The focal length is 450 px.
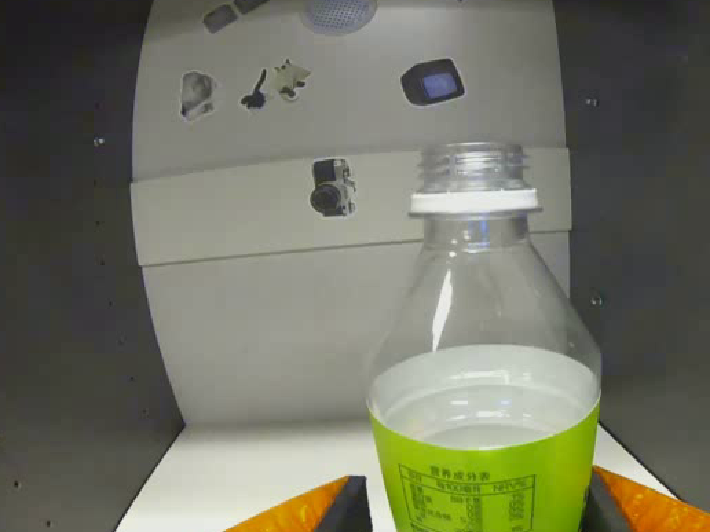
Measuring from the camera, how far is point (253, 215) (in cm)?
32.2

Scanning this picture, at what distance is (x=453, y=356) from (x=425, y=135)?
0.847ft

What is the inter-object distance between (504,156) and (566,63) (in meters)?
0.262

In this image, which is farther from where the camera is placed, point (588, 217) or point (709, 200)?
point (588, 217)

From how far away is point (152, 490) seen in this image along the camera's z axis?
0.835 ft

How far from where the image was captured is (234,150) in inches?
12.69

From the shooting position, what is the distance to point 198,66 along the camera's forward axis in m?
0.313

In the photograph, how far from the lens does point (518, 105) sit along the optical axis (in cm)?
30.4

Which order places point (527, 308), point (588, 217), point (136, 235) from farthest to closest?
point (136, 235)
point (588, 217)
point (527, 308)

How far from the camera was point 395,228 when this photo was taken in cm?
31.7

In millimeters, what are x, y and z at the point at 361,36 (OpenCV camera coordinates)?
(-7, -203, 303)

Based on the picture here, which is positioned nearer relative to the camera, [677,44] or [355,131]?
[677,44]

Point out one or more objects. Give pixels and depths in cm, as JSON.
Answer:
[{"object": "bottle", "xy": [483, 428], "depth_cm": 8.5}]

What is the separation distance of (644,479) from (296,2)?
46.8cm

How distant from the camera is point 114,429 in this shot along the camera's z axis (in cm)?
25.8

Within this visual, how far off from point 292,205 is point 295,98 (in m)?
0.094

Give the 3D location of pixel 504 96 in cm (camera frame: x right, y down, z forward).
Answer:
(10.9, -15.1, 30.4)

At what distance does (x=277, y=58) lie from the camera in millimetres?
310
